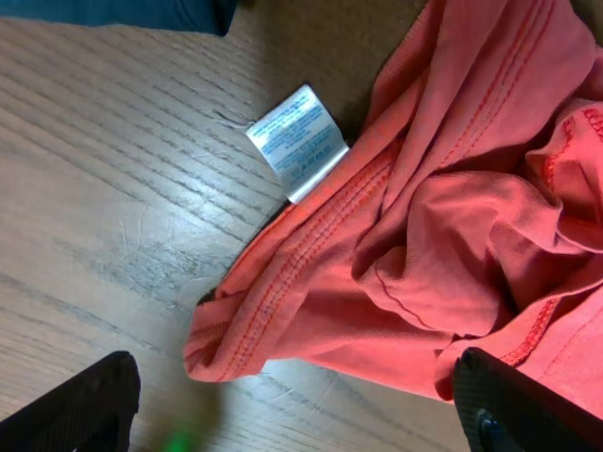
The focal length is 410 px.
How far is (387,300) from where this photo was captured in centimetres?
15.8

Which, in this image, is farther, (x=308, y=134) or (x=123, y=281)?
(x=123, y=281)

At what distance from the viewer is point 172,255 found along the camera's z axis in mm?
193

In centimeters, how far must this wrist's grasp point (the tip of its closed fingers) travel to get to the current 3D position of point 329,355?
11.0

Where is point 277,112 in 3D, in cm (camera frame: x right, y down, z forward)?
(-1.0, -4.6, 16.5)

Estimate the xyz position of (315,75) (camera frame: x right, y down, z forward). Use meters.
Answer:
(0.006, -0.059, 0.161)

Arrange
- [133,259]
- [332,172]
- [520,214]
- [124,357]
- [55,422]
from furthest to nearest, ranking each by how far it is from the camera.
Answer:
[133,259], [332,172], [520,214], [124,357], [55,422]

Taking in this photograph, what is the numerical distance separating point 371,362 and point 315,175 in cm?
9.9

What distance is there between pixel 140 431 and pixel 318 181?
0.190 meters

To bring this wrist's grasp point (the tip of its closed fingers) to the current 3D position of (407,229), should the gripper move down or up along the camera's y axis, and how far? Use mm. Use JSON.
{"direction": "up", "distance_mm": 33}

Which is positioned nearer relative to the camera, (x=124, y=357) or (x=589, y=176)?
(x=124, y=357)

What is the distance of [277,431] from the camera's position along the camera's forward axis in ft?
0.790

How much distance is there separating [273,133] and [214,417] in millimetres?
169

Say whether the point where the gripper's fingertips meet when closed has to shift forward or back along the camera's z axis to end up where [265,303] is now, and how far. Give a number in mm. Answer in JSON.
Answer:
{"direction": "forward", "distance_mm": 71}

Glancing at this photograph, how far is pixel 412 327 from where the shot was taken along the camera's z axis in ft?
0.597

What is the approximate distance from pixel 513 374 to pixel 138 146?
157mm

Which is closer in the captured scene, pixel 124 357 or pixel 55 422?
pixel 55 422

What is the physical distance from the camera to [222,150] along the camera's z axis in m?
0.173

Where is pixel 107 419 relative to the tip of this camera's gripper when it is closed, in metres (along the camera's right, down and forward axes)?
(-0.037, 0.005, -0.015)

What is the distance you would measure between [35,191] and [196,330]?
0.095 meters

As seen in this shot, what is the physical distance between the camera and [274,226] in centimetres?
17.2

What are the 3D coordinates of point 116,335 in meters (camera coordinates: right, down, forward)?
(-0.097, 0.058, 0.212)

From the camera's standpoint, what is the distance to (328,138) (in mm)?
168

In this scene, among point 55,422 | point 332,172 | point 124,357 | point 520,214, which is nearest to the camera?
point 55,422

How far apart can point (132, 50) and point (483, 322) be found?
0.570 ft

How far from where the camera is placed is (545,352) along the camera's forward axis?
175mm

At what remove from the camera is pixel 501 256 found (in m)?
0.160
